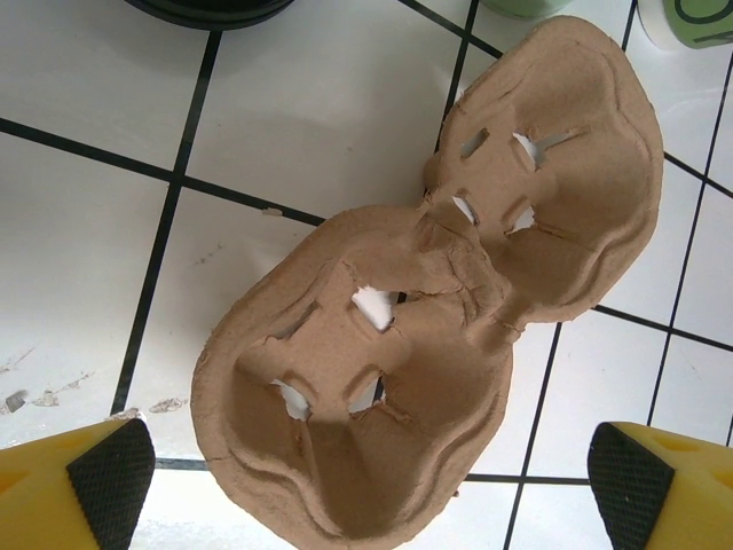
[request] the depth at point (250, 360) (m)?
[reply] Looks like 0.169m.
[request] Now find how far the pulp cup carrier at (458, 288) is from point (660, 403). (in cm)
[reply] It's about 21.0cm.
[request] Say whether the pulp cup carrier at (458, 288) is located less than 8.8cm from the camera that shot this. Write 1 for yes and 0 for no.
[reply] 0
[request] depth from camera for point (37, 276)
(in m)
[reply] Depth: 0.141m.
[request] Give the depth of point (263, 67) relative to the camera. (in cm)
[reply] The depth is 16.6cm.
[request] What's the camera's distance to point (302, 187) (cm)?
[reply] Around 17.6cm.
